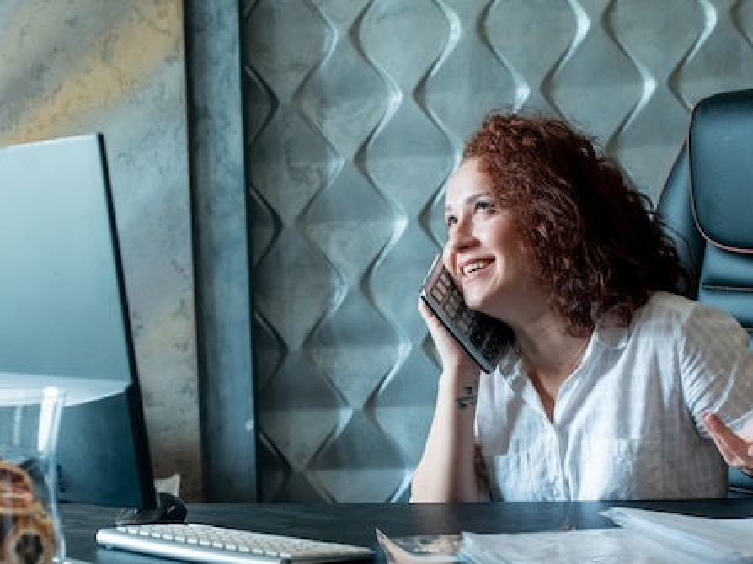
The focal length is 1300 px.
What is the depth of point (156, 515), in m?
1.567
